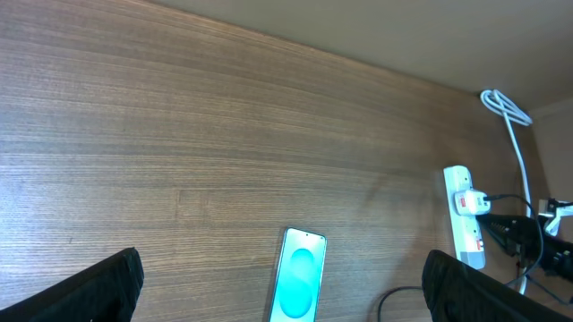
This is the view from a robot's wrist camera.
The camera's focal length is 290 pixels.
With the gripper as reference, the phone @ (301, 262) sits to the right.
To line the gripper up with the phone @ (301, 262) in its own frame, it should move 21 millimetres to the right and 245 millimetres down.
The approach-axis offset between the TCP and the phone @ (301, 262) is 244 millimetres.
